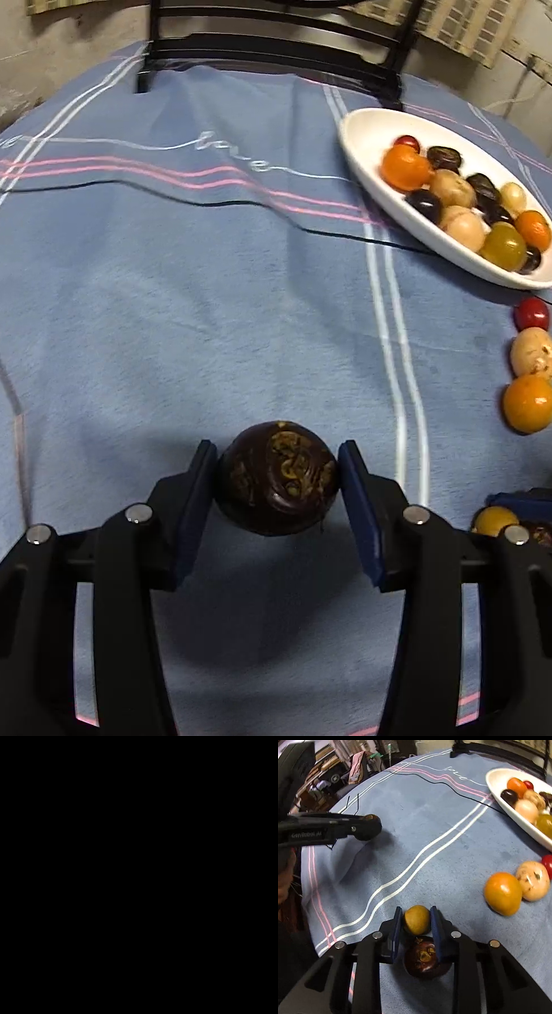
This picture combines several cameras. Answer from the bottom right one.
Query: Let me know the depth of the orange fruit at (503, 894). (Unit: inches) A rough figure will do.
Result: 3
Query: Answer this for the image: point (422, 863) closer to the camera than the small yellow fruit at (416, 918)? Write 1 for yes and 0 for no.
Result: 0
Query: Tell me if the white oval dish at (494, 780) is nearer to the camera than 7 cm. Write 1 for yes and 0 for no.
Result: 0
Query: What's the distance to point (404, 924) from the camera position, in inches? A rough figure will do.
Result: 4
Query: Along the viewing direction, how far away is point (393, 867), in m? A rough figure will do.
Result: 0.16
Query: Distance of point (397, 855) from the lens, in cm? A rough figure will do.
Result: 17
